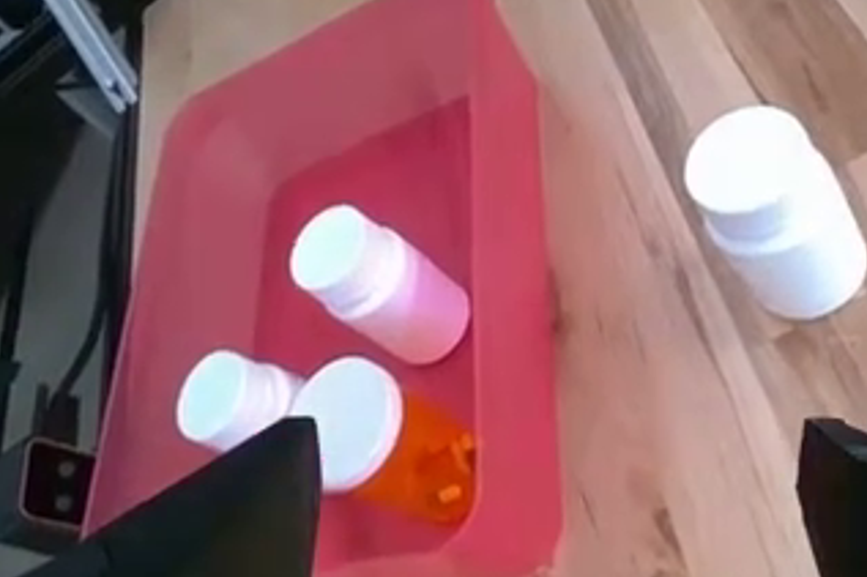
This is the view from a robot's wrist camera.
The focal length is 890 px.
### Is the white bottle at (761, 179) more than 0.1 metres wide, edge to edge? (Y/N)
N.

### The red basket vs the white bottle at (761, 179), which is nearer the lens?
From the camera's viewpoint, the closer of the red basket and the white bottle at (761, 179) is the white bottle.

